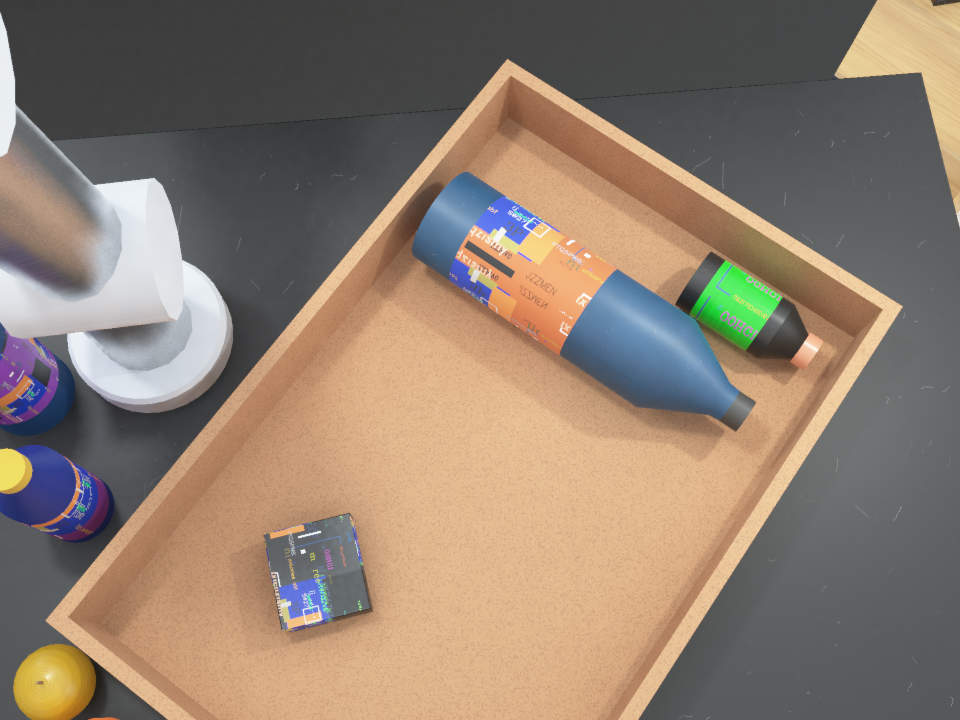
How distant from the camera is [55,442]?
937 mm

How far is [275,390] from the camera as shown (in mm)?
922

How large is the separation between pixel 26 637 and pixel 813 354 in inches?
27.17

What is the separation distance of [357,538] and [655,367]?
283 mm

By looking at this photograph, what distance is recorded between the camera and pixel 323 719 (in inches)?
34.13

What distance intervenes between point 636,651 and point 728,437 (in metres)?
0.20

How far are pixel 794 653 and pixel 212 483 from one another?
502 millimetres

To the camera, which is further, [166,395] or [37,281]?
[166,395]

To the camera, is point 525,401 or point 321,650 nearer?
point 321,650

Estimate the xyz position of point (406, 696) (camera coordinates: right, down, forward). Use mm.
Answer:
(-59, 269, 873)

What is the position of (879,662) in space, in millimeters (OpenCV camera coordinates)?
(325, 246, 886)

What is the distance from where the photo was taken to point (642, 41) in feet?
3.94

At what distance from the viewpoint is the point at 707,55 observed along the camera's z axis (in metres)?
1.24

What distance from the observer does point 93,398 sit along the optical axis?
37.36 inches

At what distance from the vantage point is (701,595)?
828 millimetres

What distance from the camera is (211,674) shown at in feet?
2.88
